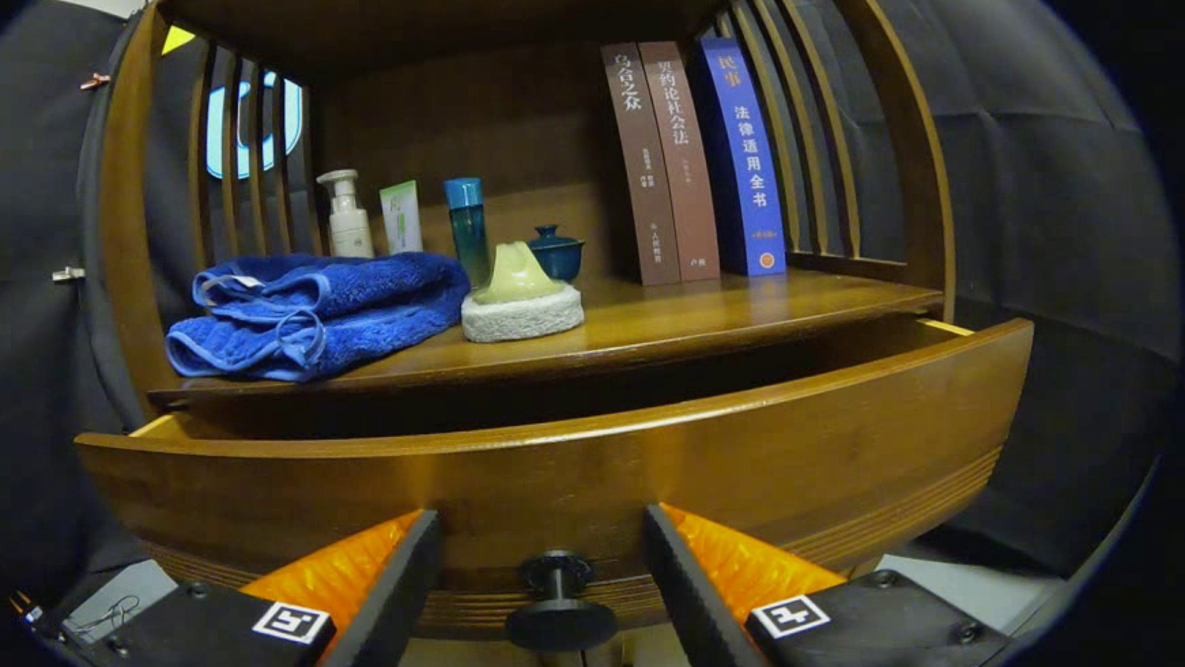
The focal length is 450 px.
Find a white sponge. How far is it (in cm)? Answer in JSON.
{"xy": [521, 313], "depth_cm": 25.2}
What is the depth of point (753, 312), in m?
0.242
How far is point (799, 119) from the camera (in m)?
0.313
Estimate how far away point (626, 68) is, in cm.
34.2
